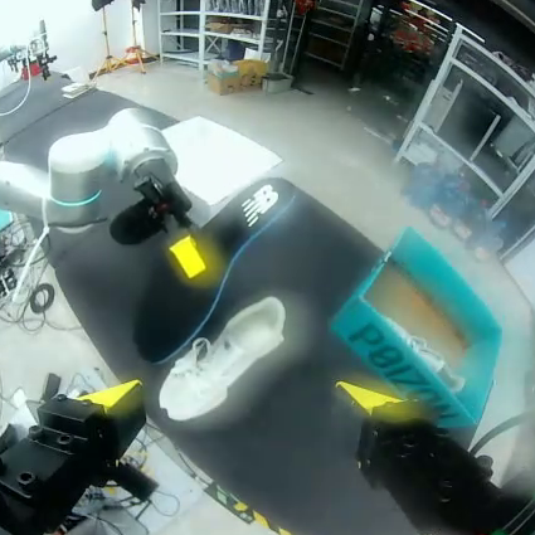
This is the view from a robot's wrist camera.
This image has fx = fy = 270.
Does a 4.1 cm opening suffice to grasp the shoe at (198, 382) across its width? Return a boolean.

false

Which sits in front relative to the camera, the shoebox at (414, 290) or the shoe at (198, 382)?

shoe

